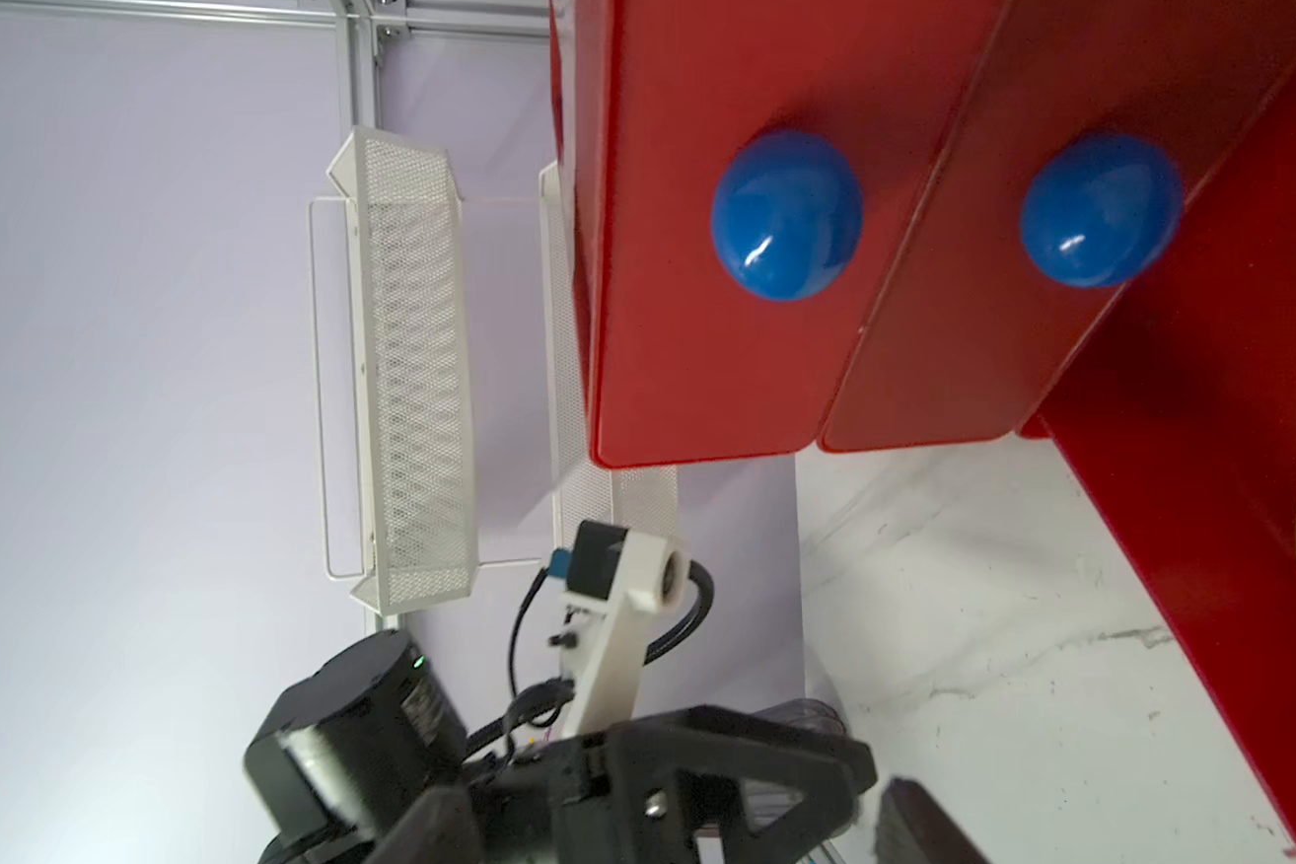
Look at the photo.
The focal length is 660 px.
The physical width of the blue knob at <790, 207> comes out to 29 millimetres.
